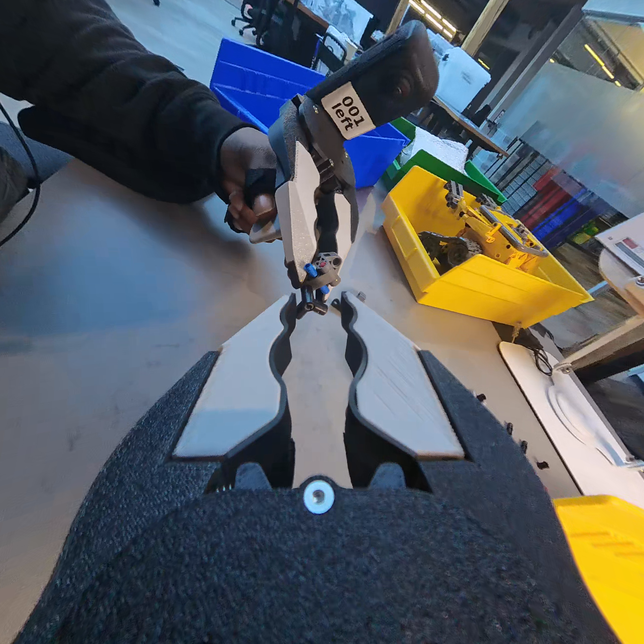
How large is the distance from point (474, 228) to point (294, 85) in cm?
40.4

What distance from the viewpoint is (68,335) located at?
170 mm

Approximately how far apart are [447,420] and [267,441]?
0.047 meters

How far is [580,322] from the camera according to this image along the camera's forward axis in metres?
2.913

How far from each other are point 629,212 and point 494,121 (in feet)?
9.991

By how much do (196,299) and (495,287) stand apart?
0.367 meters

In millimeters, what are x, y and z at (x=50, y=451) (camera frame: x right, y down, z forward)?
(-138, 66, 137)

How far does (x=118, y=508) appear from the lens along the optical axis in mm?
53

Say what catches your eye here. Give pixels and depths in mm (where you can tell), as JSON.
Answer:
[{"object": "white tray", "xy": [557, 407], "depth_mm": 366}, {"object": "blue bin", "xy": [278, 90], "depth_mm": 467}, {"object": "black connector", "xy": [310, 303], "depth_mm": 154}, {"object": "tracked model", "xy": [460, 253]}]

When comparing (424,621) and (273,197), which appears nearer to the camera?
(424,621)

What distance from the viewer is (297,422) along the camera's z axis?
0.667 feet

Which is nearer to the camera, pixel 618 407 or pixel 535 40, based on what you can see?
pixel 618 407

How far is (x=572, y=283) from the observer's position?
0.443 metres

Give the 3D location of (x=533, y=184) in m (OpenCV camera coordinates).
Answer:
(3.313, -2.146, 4.233)

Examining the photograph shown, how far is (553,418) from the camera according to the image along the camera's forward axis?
0.357m

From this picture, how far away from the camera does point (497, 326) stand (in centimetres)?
45.3

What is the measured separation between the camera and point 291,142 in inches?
6.84

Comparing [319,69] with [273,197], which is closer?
[273,197]
